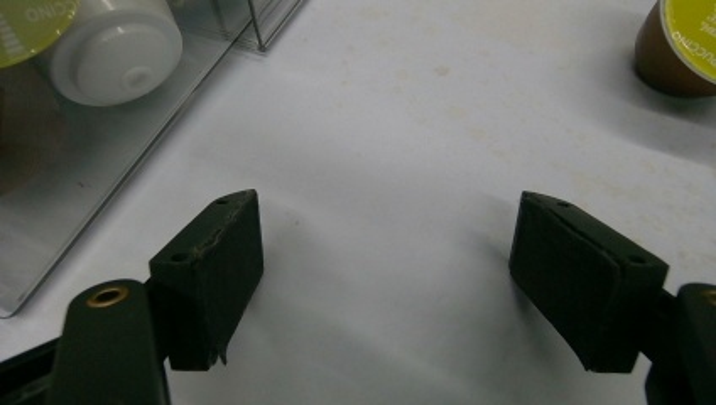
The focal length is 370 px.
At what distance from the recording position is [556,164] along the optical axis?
0.122 m

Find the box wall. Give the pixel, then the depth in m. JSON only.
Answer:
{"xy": [127, 161], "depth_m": 0.120}

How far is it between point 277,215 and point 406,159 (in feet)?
0.150

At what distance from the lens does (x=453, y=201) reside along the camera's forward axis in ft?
0.378

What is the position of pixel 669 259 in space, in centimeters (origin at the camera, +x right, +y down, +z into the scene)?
(9.2, 1.7, 10.7)

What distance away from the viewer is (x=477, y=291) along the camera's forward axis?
0.336 ft

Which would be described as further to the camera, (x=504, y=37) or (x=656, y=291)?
(x=504, y=37)

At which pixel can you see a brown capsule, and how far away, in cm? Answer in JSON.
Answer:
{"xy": [681, 44], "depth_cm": 11.9}

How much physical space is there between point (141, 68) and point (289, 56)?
56 mm

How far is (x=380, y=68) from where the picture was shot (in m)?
0.142

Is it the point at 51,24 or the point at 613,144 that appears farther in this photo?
the point at 613,144

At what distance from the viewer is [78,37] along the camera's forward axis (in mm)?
91

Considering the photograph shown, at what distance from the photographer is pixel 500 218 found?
113mm

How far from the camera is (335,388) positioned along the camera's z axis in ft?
0.297

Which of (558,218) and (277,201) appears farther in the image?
(277,201)

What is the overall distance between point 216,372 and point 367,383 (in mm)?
38

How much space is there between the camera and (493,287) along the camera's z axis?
103mm

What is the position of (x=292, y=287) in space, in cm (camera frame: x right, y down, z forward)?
(-1.8, 2.4, 10.2)

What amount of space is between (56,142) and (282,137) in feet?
0.205
